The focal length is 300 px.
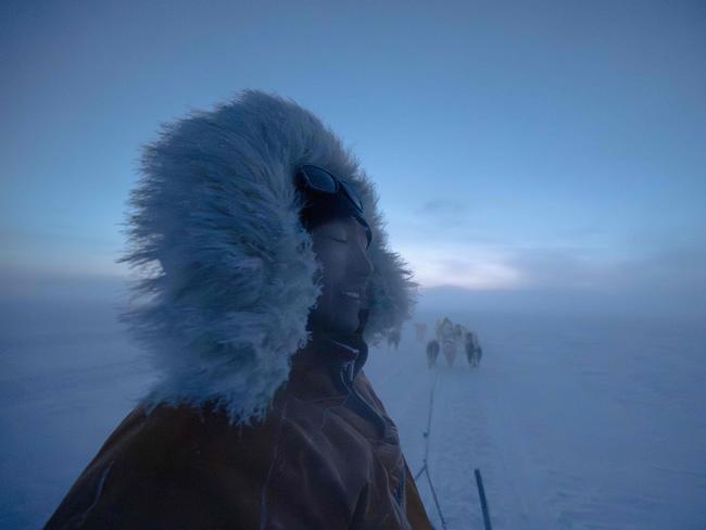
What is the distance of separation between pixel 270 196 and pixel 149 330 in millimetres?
613

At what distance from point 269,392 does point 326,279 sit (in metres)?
0.54

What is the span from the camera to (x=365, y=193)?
1910 millimetres

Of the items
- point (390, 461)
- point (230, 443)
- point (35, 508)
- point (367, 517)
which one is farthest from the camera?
point (35, 508)

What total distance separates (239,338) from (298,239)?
43 centimetres

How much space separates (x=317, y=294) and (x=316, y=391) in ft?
1.30

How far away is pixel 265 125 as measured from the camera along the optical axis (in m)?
1.29

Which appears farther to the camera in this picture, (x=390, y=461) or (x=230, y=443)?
(x=390, y=461)

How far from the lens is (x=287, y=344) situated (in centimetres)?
106

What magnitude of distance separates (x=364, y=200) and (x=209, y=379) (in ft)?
4.45

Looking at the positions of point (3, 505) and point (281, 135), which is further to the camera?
point (3, 505)

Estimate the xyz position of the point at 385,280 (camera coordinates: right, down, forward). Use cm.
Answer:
(21, 10, 198)

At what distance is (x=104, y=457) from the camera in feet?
2.66

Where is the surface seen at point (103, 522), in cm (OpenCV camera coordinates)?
(-58, 60, 70)

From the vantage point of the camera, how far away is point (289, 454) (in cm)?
94

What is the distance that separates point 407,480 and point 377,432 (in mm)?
479

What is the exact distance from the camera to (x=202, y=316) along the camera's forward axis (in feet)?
3.10

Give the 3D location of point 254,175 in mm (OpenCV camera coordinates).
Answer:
(-370, -337, 1130)

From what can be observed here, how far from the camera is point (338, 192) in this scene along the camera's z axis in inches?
56.7

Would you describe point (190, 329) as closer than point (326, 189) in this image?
Yes

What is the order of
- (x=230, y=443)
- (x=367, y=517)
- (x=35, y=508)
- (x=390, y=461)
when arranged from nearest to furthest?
1. (x=230, y=443)
2. (x=367, y=517)
3. (x=390, y=461)
4. (x=35, y=508)

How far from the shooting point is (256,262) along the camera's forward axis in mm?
1021

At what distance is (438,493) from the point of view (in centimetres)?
372
